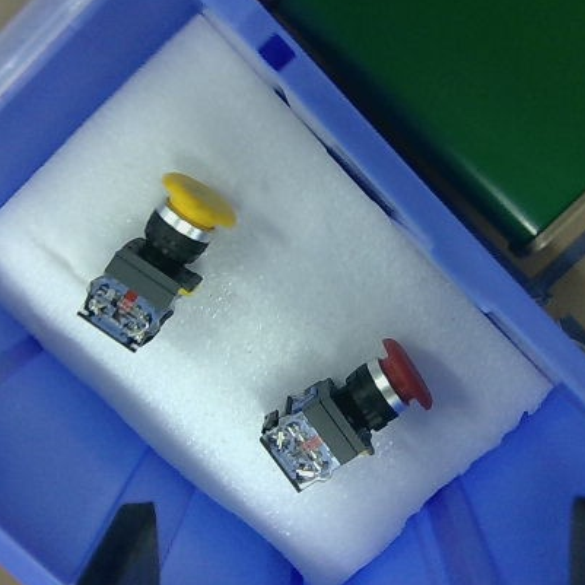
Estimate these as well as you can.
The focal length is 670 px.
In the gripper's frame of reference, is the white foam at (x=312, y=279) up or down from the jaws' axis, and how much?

up: 4.0 cm

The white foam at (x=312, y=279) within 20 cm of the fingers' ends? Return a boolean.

true

